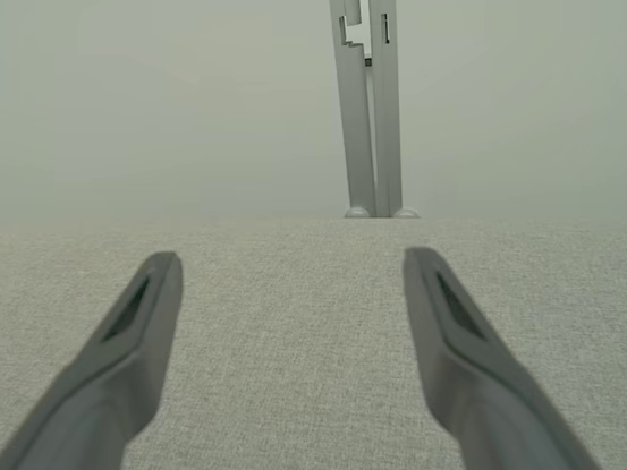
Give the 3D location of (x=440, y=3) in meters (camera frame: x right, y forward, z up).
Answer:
(0.149, 0.662, 0.271)

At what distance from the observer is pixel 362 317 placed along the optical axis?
35.2 centimetres

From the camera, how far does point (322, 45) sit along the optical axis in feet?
2.37

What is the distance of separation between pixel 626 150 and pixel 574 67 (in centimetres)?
12.1

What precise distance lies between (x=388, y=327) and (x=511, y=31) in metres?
0.47

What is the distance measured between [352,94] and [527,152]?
0.762 feet

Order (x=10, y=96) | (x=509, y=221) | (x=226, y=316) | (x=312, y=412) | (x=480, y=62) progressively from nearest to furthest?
(x=312, y=412), (x=226, y=316), (x=509, y=221), (x=480, y=62), (x=10, y=96)

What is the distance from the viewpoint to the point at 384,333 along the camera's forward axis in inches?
13.19

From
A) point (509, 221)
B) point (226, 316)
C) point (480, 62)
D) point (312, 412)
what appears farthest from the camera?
point (480, 62)

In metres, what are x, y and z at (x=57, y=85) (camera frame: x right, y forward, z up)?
(-0.395, 0.836, 0.231)

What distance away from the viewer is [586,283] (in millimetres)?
365

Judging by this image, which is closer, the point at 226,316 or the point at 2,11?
the point at 226,316

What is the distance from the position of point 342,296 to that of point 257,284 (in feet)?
0.21

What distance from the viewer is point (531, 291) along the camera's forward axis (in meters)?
0.36

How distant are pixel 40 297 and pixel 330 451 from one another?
10.68 inches

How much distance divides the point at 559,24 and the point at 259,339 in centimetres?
52.7

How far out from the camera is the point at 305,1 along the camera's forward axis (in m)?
0.70

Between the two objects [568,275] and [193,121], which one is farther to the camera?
[193,121]

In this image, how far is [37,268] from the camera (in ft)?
1.53

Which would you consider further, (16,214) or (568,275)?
(16,214)

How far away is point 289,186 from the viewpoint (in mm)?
827

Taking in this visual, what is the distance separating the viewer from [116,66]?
0.80m

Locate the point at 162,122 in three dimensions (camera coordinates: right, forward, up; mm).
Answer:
(-225, 827, 168)
